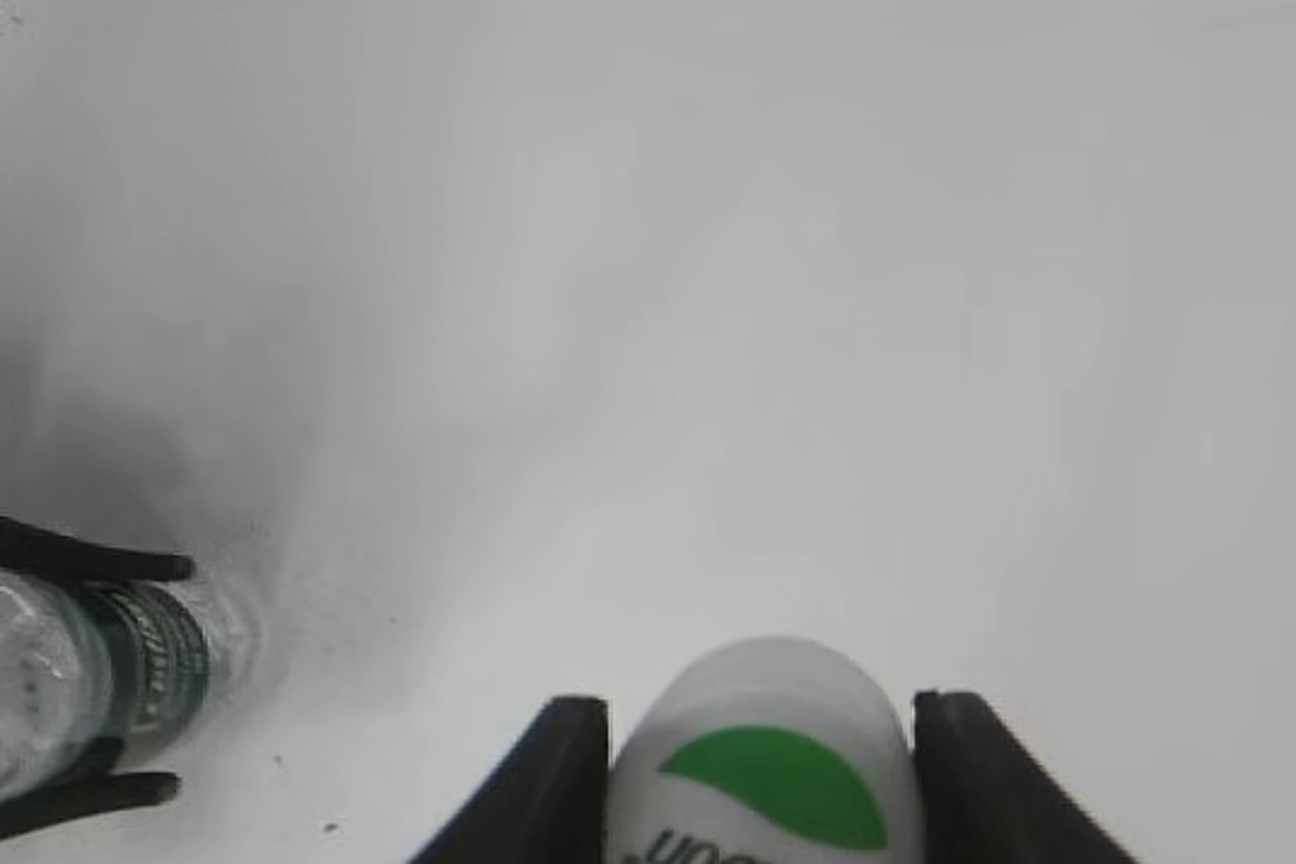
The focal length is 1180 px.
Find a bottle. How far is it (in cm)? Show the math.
Position in the image: (104, 662)
Endpoints: (127, 582), (127, 766)
Apparent size = 766 - 582 = 184 px
Real size ≈ 4.8 cm
Depth = focal length · real size / apparent size = 1180 · 4.8 / 184 = 30.8 cm
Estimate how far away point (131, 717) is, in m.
0.295
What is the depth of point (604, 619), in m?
0.367
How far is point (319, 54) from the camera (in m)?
0.365
